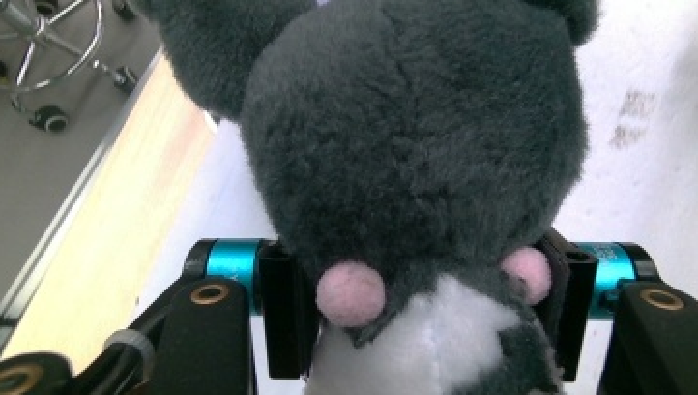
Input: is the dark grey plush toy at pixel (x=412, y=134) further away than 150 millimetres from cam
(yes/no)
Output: No.
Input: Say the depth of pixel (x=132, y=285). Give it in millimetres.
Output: From where the picture was taken, pixel (x=132, y=285) is about 327 millimetres away.
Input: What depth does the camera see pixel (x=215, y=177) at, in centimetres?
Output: Pixel (x=215, y=177) appears at a camera distance of 32.2 centimetres.
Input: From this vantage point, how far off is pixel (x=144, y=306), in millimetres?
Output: Pixel (x=144, y=306) appears at a camera distance of 302 millimetres.
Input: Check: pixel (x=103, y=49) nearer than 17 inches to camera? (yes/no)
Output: No.
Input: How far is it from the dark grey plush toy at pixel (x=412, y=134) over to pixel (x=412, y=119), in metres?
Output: The dark grey plush toy at pixel (x=412, y=134) and pixel (x=412, y=119) sit about 0.002 metres from each other.
